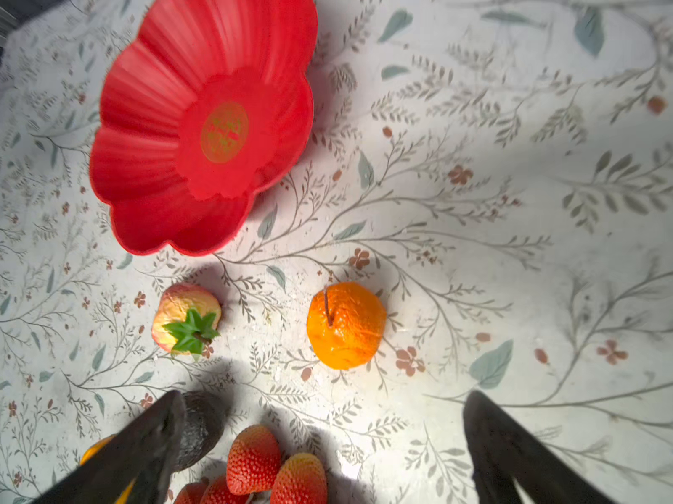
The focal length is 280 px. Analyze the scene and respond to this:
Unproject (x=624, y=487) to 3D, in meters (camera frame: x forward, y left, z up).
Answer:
(0.156, -0.152, -0.116)

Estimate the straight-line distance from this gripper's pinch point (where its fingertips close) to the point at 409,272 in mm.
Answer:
129

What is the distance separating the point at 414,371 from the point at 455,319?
0.143 feet

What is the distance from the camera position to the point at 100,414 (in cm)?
29.1

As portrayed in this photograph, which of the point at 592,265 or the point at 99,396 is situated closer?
the point at 592,265

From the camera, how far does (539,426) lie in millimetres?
171

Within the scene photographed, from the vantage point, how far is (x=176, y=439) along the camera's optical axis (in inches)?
3.54

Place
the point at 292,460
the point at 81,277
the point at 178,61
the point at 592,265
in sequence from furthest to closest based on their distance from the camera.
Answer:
the point at 81,277
the point at 178,61
the point at 292,460
the point at 592,265

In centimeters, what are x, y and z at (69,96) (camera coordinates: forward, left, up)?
(39.3, 38.6, 21.0)

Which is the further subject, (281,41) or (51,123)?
(51,123)

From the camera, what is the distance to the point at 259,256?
252mm

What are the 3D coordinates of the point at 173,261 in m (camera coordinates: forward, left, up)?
(0.285, 0.167, -0.009)

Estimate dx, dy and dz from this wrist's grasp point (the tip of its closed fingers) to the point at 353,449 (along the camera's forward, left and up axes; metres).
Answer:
(0.108, -0.014, -0.082)

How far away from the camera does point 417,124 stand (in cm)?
21.9

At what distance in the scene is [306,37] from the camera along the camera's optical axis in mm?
210

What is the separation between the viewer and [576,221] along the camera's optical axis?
0.178m

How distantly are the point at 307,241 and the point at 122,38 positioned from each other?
39.4 cm

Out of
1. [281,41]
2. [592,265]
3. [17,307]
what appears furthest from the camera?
[17,307]

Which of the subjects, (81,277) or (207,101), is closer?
(207,101)

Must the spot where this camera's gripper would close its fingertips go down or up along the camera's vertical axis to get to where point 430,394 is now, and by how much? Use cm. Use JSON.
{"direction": "down", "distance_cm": 4.0}

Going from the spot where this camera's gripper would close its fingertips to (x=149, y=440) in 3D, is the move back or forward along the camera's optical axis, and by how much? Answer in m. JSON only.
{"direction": "back", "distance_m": 0.019}

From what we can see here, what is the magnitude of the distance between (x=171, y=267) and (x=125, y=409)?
0.140m

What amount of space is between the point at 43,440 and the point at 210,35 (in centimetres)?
45.4

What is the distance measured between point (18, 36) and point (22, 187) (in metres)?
0.292

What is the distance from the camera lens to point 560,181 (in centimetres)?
18.3

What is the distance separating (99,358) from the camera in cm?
30.3

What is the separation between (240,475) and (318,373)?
79 millimetres
